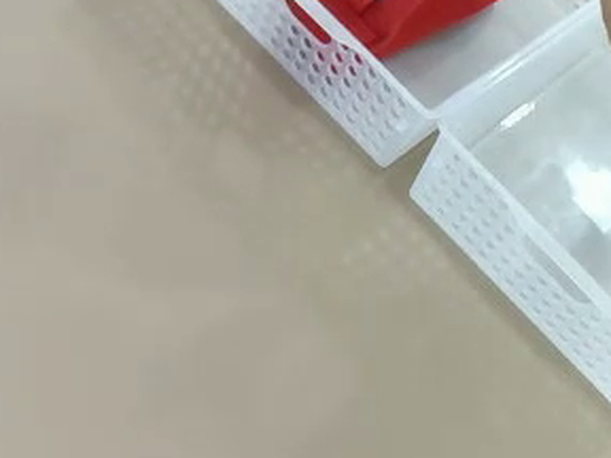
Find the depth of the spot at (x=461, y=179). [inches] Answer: 16.7 in or so.
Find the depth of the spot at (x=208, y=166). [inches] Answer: 17.7 in or so.
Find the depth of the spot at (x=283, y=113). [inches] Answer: 19.0 in or so.
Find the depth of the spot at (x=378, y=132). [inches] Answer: 18.1 in or so.
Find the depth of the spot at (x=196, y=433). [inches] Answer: 14.7 in or so.
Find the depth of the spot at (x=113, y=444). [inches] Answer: 14.2 in or so.
